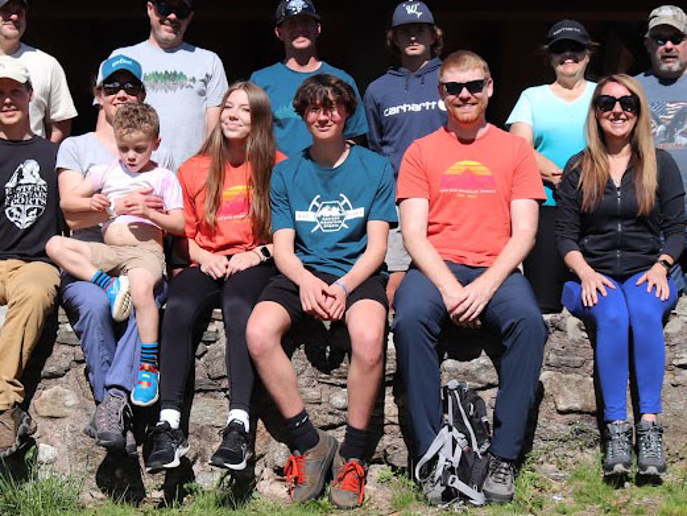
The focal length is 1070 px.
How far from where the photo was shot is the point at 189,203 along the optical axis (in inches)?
189

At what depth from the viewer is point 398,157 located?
5.44 meters

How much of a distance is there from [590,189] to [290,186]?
4.25 feet

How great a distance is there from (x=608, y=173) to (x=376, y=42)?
4.05 m

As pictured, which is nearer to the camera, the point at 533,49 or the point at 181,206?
the point at 181,206

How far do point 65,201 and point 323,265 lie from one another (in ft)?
3.86

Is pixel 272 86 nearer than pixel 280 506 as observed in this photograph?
No

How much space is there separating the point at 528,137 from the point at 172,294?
1.84 metres

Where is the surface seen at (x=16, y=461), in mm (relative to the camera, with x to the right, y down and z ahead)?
(-1379, 857, 4589)

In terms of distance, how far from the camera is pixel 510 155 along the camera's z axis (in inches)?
179

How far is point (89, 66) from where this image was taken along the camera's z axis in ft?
34.0

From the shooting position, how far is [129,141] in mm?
4759

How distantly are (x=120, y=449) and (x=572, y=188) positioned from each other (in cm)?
222

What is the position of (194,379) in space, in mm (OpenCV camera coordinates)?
(-647, 527, 4693)

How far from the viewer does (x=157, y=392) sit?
14.7 ft

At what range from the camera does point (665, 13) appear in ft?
16.9

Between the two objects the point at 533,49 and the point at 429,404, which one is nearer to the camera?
the point at 429,404

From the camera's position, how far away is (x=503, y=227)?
454 centimetres

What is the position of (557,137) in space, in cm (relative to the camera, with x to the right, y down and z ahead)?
(103, -58, 509)

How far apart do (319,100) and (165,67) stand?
1446 millimetres

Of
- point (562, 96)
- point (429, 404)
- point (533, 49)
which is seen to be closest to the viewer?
point (429, 404)

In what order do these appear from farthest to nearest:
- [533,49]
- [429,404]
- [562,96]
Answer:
[533,49], [562,96], [429,404]

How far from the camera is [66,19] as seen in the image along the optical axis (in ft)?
29.2
